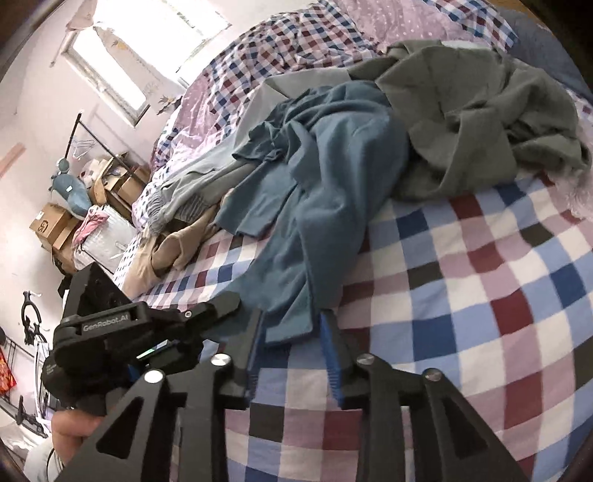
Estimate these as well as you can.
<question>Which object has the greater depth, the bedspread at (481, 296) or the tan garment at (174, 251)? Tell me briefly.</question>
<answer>My answer is the tan garment.</answer>
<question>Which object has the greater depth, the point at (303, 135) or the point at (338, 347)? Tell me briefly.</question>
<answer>My answer is the point at (303, 135).</answer>
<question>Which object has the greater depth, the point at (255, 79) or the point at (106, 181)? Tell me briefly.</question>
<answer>My answer is the point at (106, 181).</answer>
